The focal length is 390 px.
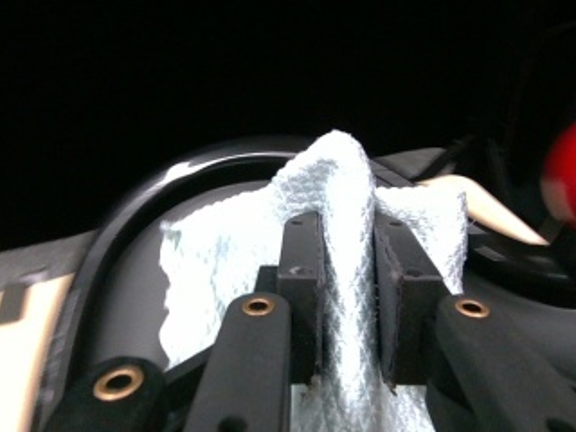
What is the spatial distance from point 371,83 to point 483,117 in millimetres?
412

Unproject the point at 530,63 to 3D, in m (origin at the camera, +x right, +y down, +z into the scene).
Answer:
(0.678, -0.426, 1.060)

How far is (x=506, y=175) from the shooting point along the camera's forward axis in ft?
4.051

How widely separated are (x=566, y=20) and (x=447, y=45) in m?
0.286

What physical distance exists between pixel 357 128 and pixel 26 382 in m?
1.010

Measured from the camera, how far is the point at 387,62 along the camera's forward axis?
102.9 cm

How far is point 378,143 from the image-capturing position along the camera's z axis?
120.5 centimetres

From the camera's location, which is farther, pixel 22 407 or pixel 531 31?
pixel 531 31

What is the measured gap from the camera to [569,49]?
3.223 ft

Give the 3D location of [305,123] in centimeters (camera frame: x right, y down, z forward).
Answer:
(4.8, -25.5, 107.4)

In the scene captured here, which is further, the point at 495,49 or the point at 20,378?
the point at 495,49

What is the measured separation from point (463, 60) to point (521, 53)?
0.154 m

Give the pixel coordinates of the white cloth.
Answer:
(332, 189)

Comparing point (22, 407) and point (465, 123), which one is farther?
point (465, 123)

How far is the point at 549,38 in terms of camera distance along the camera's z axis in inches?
39.29

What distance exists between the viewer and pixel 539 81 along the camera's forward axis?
1065mm

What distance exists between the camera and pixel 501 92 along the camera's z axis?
1.139m

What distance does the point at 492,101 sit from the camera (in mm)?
1160
